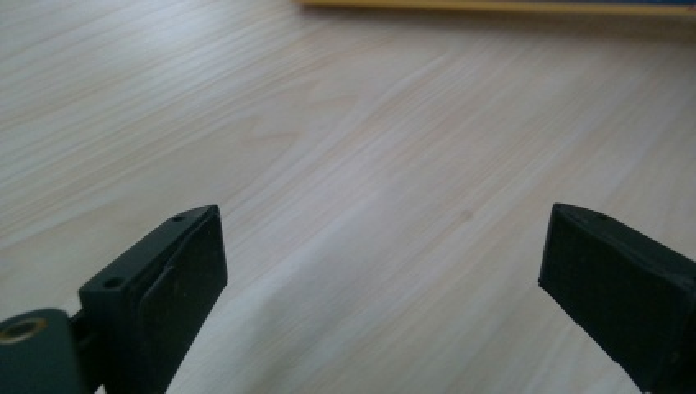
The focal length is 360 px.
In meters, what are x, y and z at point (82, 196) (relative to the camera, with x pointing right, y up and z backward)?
(-0.115, 0.000, -0.154)

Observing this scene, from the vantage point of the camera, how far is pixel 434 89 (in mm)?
200

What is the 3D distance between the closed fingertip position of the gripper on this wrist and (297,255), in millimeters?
53

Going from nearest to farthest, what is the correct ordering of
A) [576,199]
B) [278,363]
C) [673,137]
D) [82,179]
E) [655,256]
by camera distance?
1. [655,256]
2. [278,363]
3. [82,179]
4. [576,199]
5. [673,137]

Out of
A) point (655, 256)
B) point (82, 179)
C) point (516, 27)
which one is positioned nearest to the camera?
point (655, 256)

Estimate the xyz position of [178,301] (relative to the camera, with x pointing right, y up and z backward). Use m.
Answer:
(-0.035, -0.022, -0.073)

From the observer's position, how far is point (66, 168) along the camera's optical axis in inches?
6.26

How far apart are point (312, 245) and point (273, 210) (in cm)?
2.4

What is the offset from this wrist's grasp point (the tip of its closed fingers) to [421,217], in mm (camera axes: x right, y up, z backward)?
(24, -3, -52)

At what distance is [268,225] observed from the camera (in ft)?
0.510

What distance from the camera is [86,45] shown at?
0.191 metres

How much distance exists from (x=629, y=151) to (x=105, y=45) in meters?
0.294

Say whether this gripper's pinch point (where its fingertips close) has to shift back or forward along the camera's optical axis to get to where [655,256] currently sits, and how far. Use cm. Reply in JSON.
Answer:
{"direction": "back", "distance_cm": 4.4}

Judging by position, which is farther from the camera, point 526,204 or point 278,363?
point 526,204

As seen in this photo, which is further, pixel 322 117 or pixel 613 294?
pixel 322 117

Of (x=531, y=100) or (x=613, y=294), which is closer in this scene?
(x=613, y=294)

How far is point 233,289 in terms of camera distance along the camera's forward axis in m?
0.143

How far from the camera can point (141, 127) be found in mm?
172

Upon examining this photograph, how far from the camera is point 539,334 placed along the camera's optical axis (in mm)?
146

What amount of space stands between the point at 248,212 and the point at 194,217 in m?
0.072

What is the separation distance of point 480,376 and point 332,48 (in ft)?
0.594

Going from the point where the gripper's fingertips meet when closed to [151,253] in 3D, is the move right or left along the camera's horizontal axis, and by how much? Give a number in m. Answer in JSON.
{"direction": "left", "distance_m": 0.049}

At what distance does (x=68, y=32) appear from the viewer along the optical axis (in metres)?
0.194

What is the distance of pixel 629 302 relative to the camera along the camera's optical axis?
70 mm

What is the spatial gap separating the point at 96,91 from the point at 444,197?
0.182 metres

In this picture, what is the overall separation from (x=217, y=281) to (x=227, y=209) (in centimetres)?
6.9

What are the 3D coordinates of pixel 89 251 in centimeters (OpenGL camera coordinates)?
(-10.5, -2.3, -14.4)
